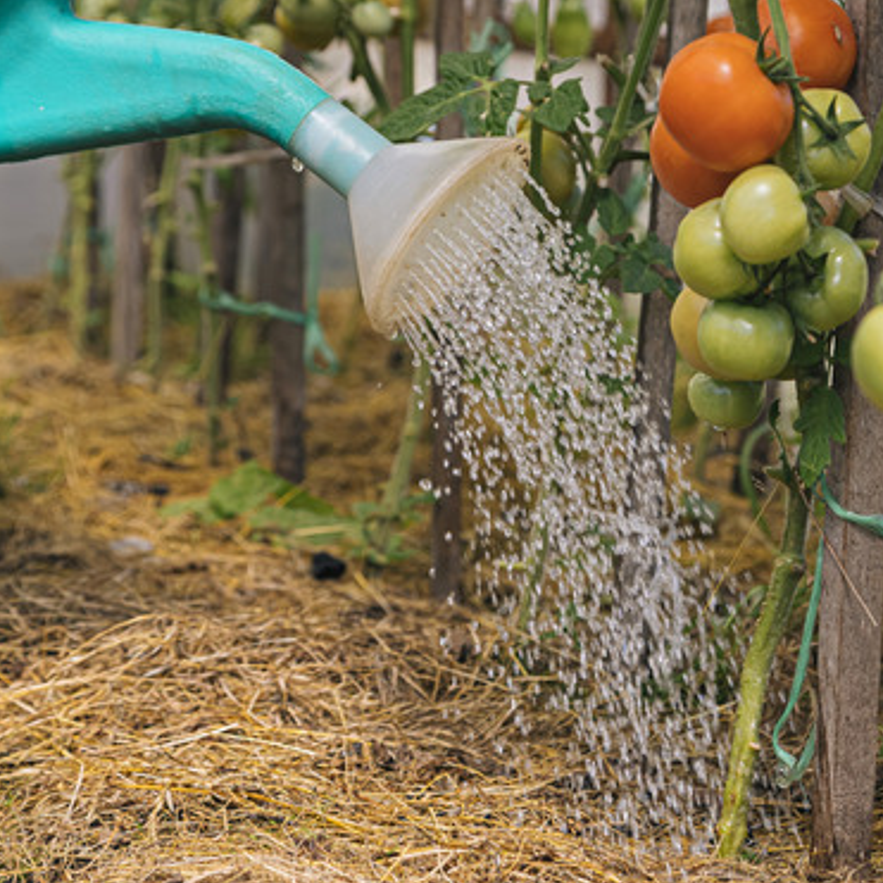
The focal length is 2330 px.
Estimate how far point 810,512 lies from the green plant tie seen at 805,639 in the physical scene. 0.2 feet
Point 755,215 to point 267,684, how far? 1.9 feet
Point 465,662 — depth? 4.9 feet
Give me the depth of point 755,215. 3.4 feet
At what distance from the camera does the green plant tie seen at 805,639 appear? 4.0 feet
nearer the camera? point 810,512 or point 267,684 point 810,512
